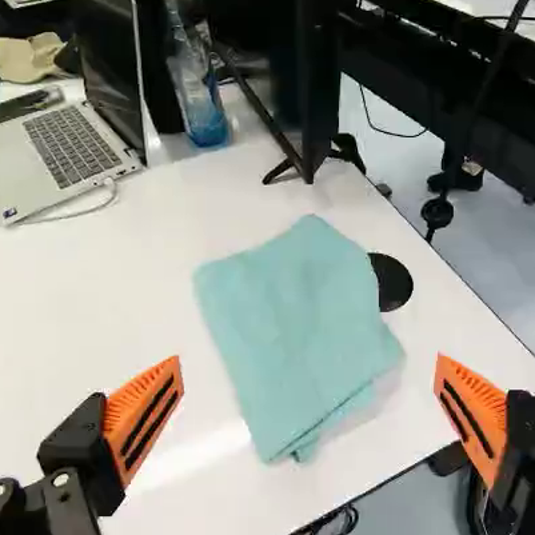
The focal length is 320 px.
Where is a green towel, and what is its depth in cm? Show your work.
Location: (298, 328)
Edges: (226, 368), (377, 306)
Apparent size = sqrt((377 - 226)**2 + (368 - 306)**2) = 163 px
True size ~ 16.8 cm
Depth = focal length * true size / apparent size = 320 * 16.8 / 163 = 33.0 cm
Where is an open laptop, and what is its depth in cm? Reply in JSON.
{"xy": [66, 148], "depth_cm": 55.3}
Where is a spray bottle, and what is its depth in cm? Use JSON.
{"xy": [195, 82], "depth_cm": 48.7}
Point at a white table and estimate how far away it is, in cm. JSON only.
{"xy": [66, 348], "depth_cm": 34.4}
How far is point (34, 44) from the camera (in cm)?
80.2
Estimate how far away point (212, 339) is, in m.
0.346
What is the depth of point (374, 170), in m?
1.764
